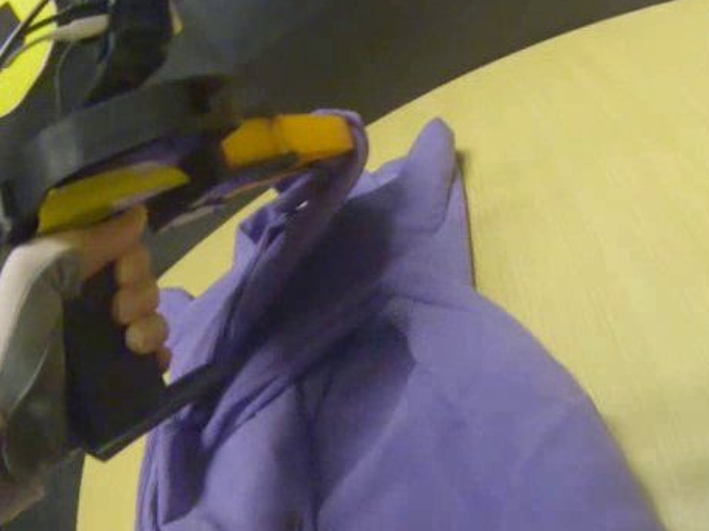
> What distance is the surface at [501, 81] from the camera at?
The camera's distance to the surface at [501, 81] comes out to 51.7 cm.
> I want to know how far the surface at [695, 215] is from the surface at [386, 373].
The real-world distance between the surface at [695, 215] and the surface at [386, 373] is approximately 19.8 cm.
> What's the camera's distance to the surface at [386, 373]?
From the viewpoint of this photo, the surface at [386, 373] is 27.6 cm away.
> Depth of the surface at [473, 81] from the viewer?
Measured from the camera, the surface at [473, 81] is 56.4 cm away.
